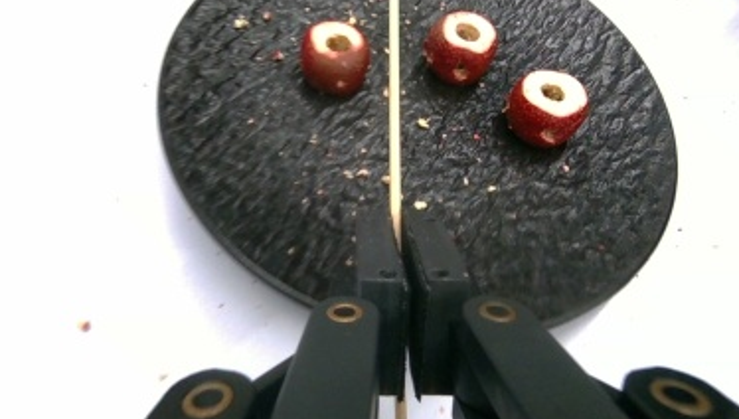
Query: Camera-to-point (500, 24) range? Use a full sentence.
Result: Point (500, 24) appears at a camera distance of 21.6 cm.
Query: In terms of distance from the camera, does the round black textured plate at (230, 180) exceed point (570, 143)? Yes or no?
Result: No.
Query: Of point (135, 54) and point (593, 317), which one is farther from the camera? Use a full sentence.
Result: Between point (135, 54) and point (593, 317), the one that lies farther from the camera is point (135, 54).
